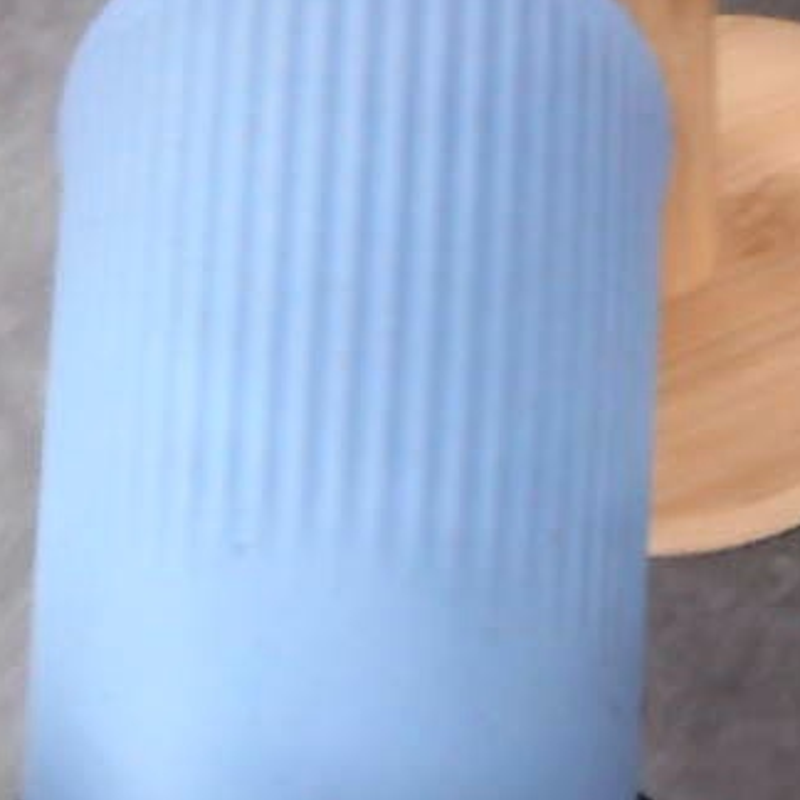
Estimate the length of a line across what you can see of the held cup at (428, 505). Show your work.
Physical size ~ 5.4 cm
Opposite edges: (42, 486), (646, 517)
Apparent size = sqrt((646 - 42)**2 + (517 - 486)**2) = 605 px
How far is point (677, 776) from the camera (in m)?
0.259
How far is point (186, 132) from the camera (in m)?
0.094
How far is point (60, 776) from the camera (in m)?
0.094
